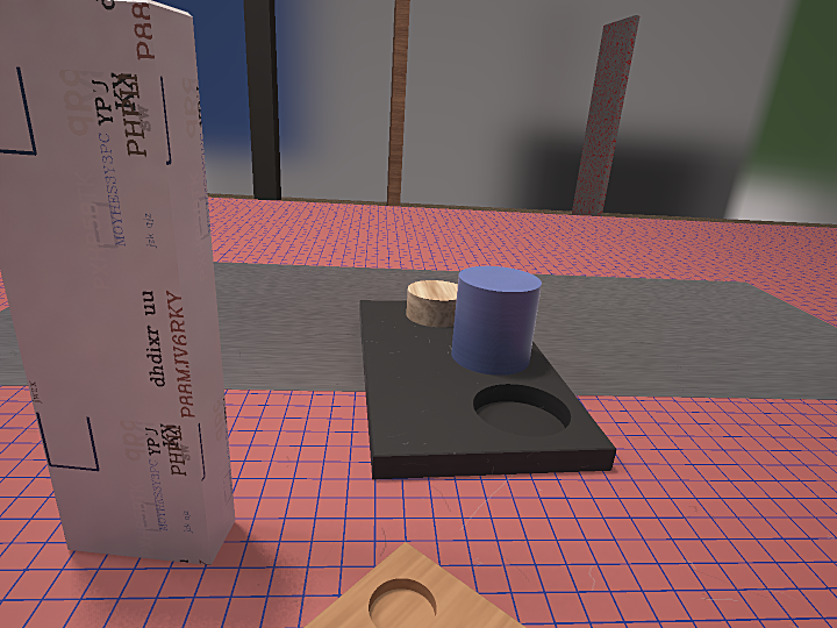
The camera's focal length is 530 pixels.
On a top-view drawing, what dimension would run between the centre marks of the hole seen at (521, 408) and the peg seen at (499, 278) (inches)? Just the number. 2.0
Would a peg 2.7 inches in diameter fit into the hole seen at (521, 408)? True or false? False
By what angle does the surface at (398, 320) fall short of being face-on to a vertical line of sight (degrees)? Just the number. 0
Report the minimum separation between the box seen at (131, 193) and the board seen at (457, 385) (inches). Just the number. 2.0
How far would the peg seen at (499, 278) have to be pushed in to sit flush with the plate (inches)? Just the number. 1.7
